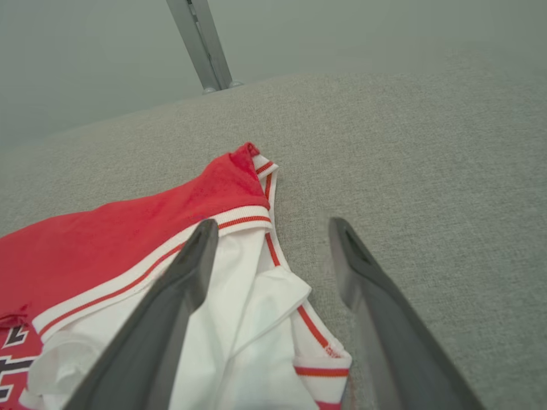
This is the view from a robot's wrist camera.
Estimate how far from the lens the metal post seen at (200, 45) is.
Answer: 22.6 inches
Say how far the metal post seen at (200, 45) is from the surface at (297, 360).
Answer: 24.5 inches
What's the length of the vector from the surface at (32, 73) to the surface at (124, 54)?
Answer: 8.8 inches
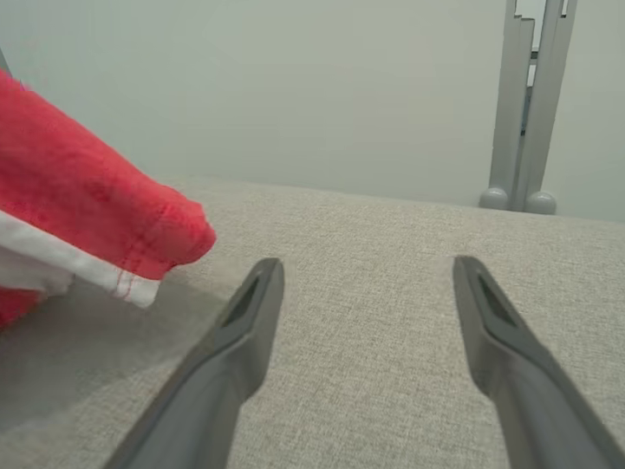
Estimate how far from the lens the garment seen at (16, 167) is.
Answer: 6.1 inches
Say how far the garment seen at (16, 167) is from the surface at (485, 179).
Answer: 22.3 inches
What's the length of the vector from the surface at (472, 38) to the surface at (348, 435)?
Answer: 19.9 inches
